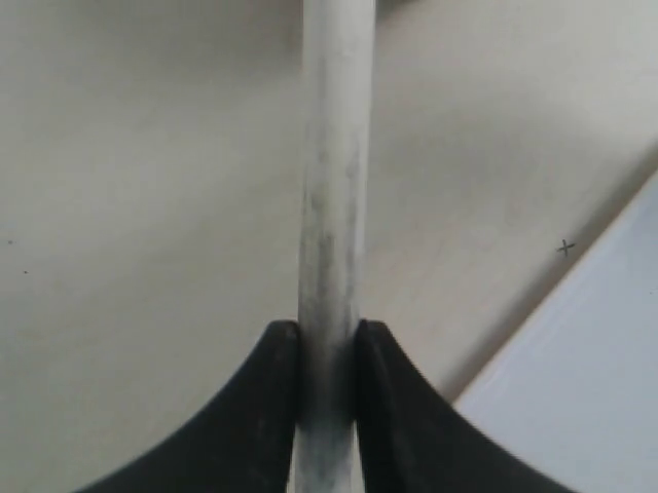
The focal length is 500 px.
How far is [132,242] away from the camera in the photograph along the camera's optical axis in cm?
25.3

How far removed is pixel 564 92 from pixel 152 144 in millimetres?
211

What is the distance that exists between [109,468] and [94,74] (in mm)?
195

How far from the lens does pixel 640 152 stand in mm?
266

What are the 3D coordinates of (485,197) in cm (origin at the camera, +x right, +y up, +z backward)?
(8.1, 1.4, -26.2)

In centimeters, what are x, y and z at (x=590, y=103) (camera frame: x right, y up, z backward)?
(13.6, 6.3, -26.4)

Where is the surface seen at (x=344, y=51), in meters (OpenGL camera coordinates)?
(0.003, 0.034, -0.099)

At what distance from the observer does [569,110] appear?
264 millimetres

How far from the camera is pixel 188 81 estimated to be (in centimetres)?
25.3

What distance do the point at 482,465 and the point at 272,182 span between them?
204 millimetres

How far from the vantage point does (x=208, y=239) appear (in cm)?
25.5

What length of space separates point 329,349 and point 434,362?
6.94 inches

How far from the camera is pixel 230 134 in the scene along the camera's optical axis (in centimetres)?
25.5

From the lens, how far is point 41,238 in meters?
0.25

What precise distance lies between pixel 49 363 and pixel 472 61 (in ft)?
0.85

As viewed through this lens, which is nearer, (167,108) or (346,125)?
(346,125)

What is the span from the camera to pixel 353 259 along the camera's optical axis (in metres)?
0.10

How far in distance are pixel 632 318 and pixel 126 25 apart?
0.974ft

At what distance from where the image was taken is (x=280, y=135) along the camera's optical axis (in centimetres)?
25.6

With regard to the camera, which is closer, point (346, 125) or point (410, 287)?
point (346, 125)

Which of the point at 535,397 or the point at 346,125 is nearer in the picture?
the point at 346,125
